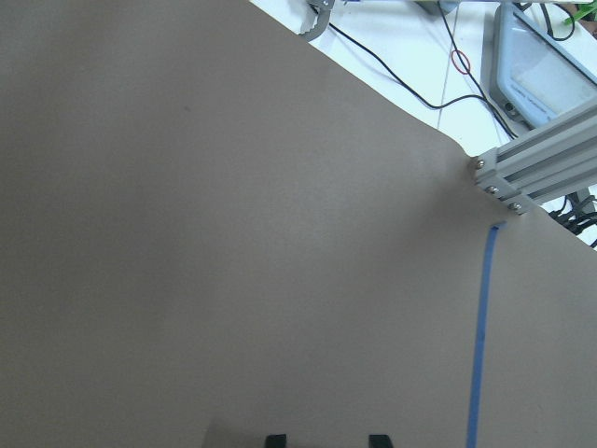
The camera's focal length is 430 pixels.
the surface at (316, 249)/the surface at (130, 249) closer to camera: the surface at (130, 249)
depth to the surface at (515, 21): 28.9 inches
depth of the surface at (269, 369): 10.0 inches
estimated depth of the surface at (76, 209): 9.0 inches
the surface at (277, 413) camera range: 9.8 inches
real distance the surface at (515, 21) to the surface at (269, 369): 29.5 inches
